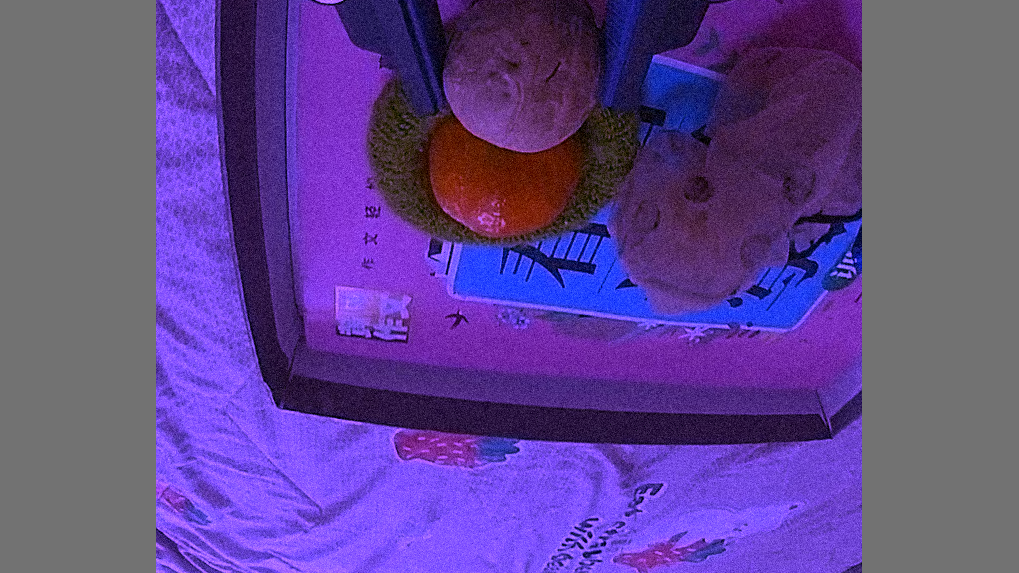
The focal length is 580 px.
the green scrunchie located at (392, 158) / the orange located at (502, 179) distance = 31 mm
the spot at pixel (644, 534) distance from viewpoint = 443 mm
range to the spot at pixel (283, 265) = 203 mm
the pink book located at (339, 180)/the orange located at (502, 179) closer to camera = the orange
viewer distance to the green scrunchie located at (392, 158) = 146 mm
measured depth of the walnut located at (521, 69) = 98 mm
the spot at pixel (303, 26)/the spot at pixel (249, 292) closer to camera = the spot at pixel (303, 26)
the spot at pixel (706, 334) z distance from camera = 252 mm
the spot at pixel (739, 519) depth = 437 mm
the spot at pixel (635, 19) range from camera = 81 mm
